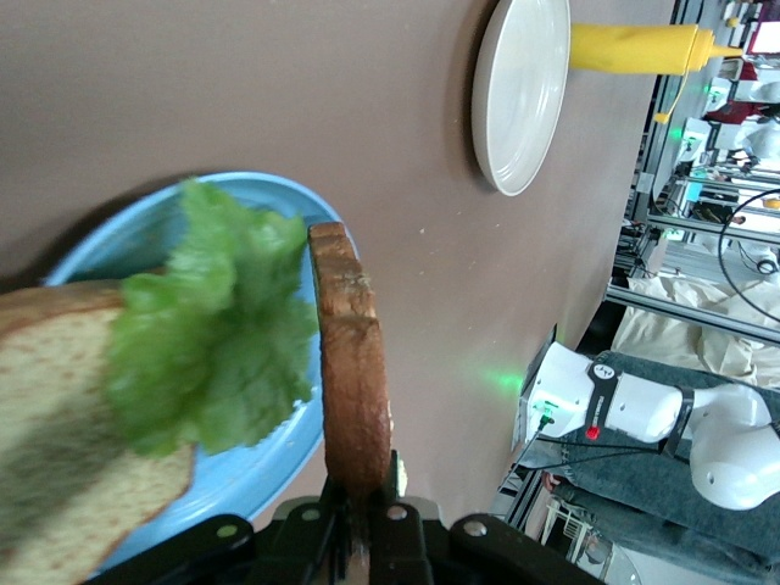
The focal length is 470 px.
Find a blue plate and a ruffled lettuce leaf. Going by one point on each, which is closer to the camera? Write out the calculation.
Blue plate: pixel (239, 480), depth ~ 28.0 cm
Ruffled lettuce leaf: pixel (212, 334), depth ~ 18.0 cm
Depths: 18.0 < 28.0
Closer to the camera: ruffled lettuce leaf
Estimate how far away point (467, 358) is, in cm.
58.5
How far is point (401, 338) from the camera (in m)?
0.427
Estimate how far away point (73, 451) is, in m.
0.150
